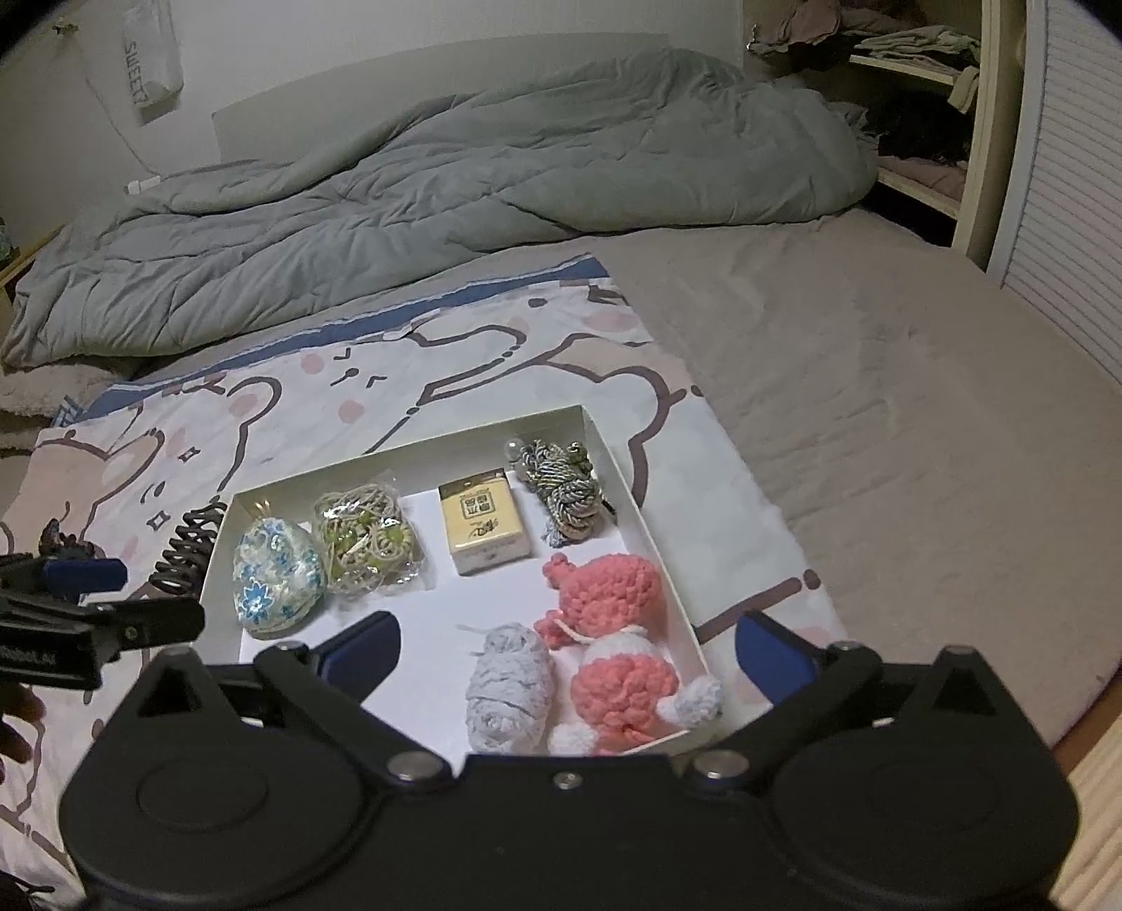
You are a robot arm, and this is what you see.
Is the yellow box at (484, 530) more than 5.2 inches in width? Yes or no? no
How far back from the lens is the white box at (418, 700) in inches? 11.8 inches
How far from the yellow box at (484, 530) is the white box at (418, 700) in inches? 4.9 inches
